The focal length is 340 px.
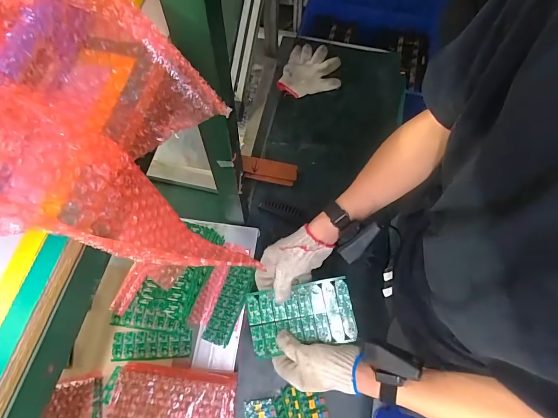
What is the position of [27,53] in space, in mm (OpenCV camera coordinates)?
(-166, -103, 224)

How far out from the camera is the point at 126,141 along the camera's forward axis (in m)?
0.25

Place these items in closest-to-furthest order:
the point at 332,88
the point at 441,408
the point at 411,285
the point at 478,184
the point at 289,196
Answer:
the point at 478,184 < the point at 441,408 < the point at 411,285 < the point at 289,196 < the point at 332,88

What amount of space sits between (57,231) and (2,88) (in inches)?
4.06

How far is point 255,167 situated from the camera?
748 millimetres

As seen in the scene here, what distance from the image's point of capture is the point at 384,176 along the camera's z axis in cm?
48.2

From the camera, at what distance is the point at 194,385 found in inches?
19.46

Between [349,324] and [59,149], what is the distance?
1.499ft

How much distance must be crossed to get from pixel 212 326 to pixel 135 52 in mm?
489

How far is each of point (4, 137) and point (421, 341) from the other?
2.033 feet

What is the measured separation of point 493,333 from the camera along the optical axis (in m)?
0.34

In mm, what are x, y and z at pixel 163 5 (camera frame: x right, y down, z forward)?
(-95, -167, 277)

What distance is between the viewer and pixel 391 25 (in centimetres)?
144.9

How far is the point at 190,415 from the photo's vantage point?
0.48m

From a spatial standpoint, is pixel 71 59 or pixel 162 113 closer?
pixel 71 59

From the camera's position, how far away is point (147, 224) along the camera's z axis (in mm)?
271

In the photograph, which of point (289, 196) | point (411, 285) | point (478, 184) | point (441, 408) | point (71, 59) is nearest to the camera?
point (71, 59)

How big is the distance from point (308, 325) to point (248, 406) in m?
0.20

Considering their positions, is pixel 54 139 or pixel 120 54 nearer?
pixel 54 139

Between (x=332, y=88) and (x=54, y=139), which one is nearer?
(x=54, y=139)

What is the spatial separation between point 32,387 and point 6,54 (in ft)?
0.72

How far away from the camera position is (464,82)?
0.35 meters

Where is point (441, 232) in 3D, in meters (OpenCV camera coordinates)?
(0.207, 0.030, 0.431)
